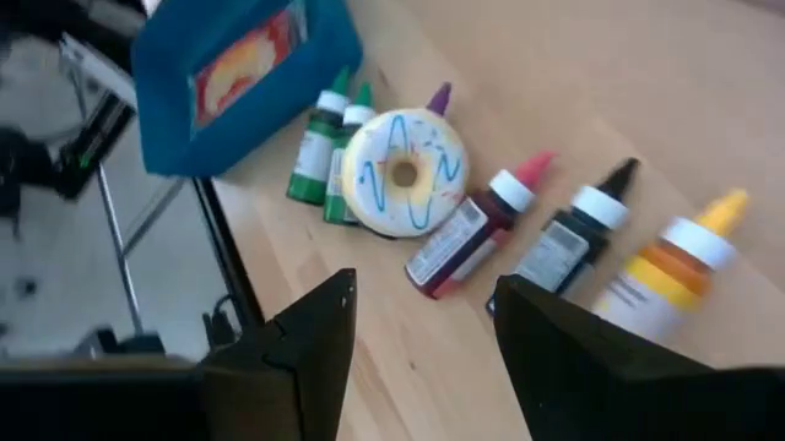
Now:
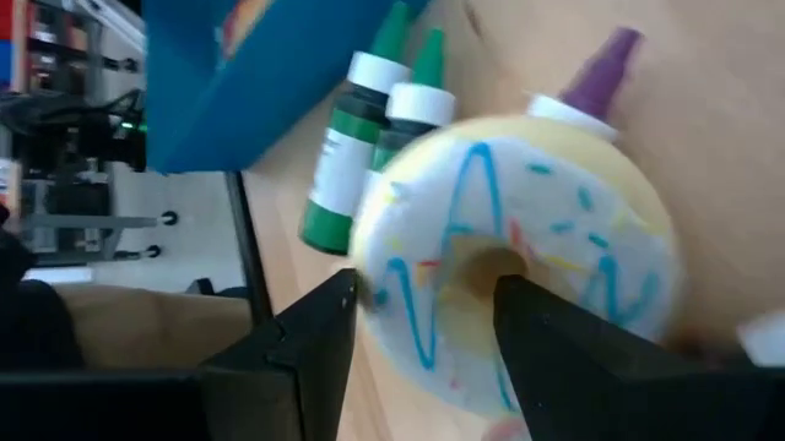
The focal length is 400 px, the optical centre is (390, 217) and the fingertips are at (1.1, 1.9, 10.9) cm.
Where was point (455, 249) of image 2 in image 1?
[391, 156]
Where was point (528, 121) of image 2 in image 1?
[415, 110]
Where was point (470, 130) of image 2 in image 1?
[393, 111]
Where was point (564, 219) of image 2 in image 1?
[428, 140]
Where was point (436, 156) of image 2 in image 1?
[383, 120]
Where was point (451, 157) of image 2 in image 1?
[388, 119]
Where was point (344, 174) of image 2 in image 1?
[316, 155]
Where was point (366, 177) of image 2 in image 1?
[331, 154]
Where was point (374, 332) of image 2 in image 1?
[358, 196]
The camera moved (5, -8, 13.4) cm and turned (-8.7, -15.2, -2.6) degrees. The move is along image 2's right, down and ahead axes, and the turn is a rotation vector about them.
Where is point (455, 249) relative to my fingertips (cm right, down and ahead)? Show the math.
Match in image 1: (391, 156)
Lens distortion: small
Corrected for the turn = (391, 156) rotated by (8.7, 15.2, 2.6) degrees = (507, 90)
Disparity in y = 90 - 249 = -159 px
Pixels from centre = 90 - 217 = -127 px
Depth = (focal length * move down - pixels from centre * move ahead) / disparity = (400 * (-8) - (-127) * 13.4) / (-159) = (-3200 - (-1701.8)) / (-159) = -1498.2 / (-159) = 9.4 cm
Right of the camera = (x - centre x) * depth / focal length = (455 - 390) * 9.4 / 400 = 1.5 cm
Down from the camera = (y - centre y) * depth / focal length = (249 - 217) * 9.4 / 400 = 0.8 cm
From the fingertips = (right, down, depth) - fingertips = (1.5, 0.8, 9.4) - (1.1, 1.9, 10.9) = (0.4, -1.1, -1.5) cm
Between the fingers? maybe
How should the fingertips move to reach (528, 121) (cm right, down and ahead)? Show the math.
Match in image 1: (415, 110)
Lens distortion: small
Corrected for the turn = (415, 110) rotated by (8.7, 15.2, 2.6) degrees = (538, 37)
Disparity in y = 37 - 121 = -84 px
Pixels from centre = 37 - 217 = -180 px
Depth = (focal length * move down - pixels from centre * move ahead) / disparity = (400 * (-8) - (-180) * 13.4) / (-84) = (-3200 - (-2412)) / (-84) = -788 / (-84) = 9.4 cm
Right of the camera = (x - centre x) * depth / focal length = (528 - 390) * 9.4 / 400 = 3.2 cm
Down from the camera = (y - centre y) * depth / focal length = (121 - 217) * 9.4 / 400 = -2.3 cm
From the fingertips = (right, down, depth) - fingertips = (3.2, -2.3, 9.4) - (1.1, 1.9, 10.9) = (2.1, -4.2, -1.5) cm
Between the fingers? no
